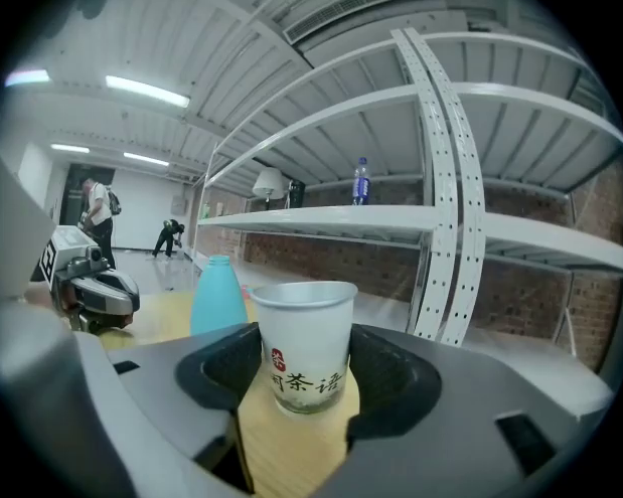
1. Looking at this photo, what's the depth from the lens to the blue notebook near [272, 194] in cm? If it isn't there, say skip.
skip
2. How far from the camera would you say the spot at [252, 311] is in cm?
33.2 cm
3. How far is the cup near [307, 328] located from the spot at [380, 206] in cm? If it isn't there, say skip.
35.5 cm
